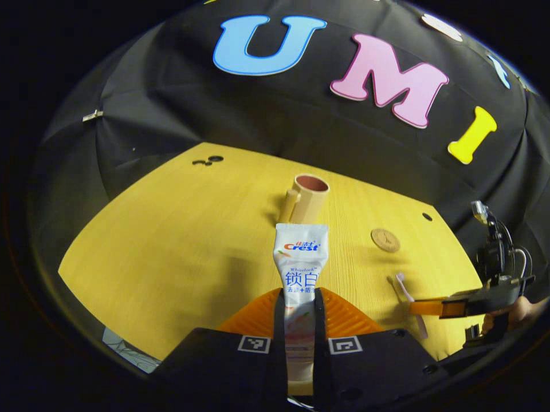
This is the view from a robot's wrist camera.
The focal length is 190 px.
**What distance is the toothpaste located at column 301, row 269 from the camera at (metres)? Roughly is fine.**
0.13

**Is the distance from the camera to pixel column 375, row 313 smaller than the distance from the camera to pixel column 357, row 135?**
yes

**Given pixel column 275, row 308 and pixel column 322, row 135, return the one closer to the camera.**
pixel column 275, row 308

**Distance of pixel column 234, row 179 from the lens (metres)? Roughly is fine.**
0.50

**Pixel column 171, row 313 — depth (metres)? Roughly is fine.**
0.19

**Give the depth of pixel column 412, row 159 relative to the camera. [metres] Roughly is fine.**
0.50

